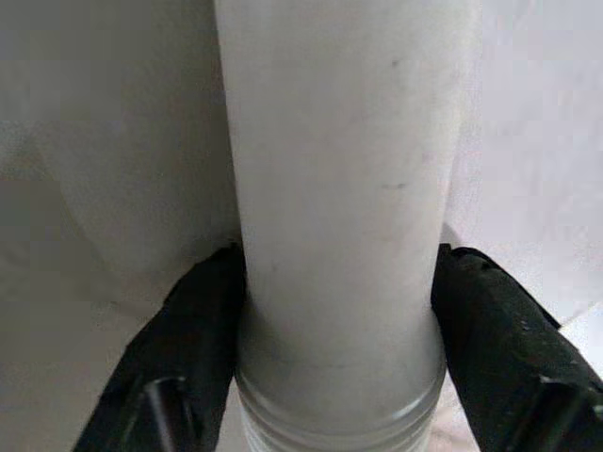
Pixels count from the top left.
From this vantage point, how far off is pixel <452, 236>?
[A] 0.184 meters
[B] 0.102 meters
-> B
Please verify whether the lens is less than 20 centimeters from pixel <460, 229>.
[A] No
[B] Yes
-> B
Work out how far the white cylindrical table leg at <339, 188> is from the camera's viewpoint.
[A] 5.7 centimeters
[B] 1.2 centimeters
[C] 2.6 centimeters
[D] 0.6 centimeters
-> A
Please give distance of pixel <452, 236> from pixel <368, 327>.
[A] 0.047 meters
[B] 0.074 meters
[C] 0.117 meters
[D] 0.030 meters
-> A
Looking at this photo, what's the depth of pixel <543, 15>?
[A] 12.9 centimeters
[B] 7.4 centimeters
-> B
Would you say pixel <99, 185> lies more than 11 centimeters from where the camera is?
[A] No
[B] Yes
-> A
